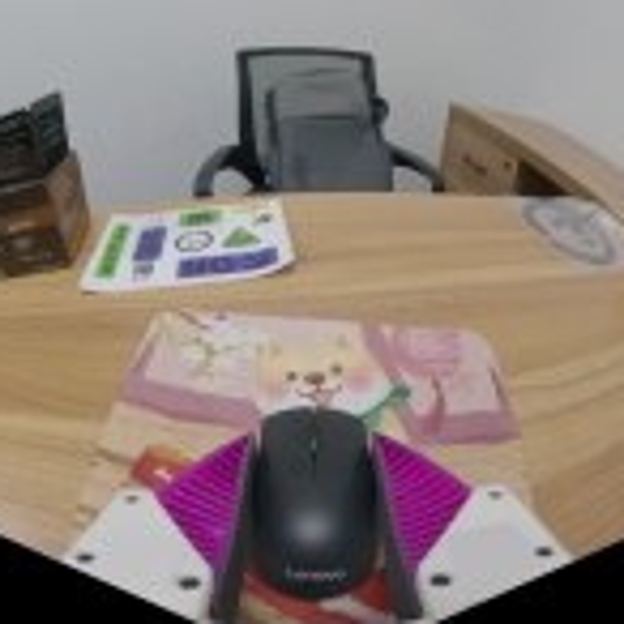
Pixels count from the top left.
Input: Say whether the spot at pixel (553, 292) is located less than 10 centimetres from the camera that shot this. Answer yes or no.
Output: No.
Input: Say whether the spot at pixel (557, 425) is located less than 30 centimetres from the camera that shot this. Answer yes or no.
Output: Yes.
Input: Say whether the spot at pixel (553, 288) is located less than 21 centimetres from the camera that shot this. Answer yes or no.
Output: No.
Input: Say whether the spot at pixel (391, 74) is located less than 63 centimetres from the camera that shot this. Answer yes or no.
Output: No.
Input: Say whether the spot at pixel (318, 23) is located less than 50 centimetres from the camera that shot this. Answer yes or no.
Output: No.
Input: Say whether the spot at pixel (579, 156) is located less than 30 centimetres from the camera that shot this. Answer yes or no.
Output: No.
